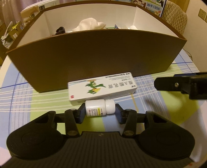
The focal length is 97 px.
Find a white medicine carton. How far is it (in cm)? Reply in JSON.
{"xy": [102, 87], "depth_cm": 17.0}
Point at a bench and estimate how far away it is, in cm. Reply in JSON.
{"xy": [26, 103], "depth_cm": 16.5}
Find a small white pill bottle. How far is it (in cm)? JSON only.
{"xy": [100, 107], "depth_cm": 14.1}
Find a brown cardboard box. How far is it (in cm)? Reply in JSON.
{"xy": [90, 55], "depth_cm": 13.4}
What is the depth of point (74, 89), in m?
0.165
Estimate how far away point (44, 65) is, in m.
0.124
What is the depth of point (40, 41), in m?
0.092
